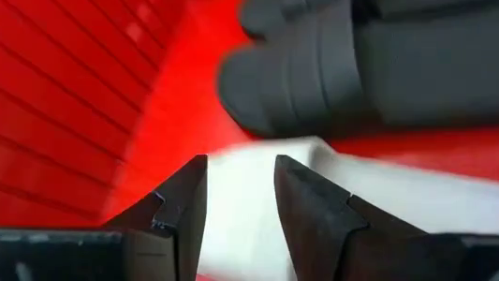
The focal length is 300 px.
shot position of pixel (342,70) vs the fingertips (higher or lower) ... higher
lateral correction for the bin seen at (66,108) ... left
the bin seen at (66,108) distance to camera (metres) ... 0.281
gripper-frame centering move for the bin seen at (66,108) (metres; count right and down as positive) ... [-0.148, 0.035]
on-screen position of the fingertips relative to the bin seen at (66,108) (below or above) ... below
